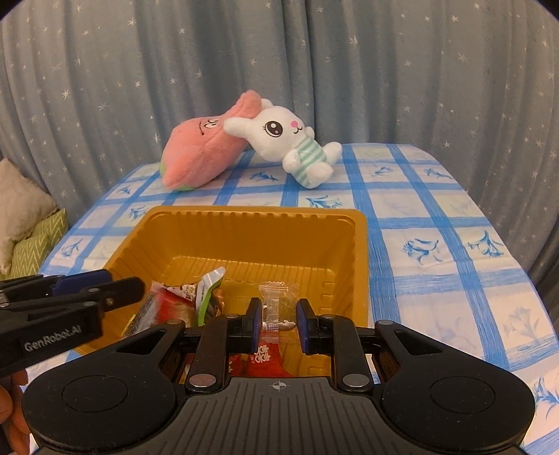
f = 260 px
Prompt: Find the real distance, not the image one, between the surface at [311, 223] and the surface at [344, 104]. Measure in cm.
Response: The estimated distance from the surface at [344, 104] to the surface at [311, 223] is 44.0 cm.

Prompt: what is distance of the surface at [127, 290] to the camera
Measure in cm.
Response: From the lens, the surface at [127, 290] is about 15.0 cm away.

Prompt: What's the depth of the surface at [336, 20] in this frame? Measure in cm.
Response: Judging by eye, the surface at [336, 20] is 41.9 cm from the camera.

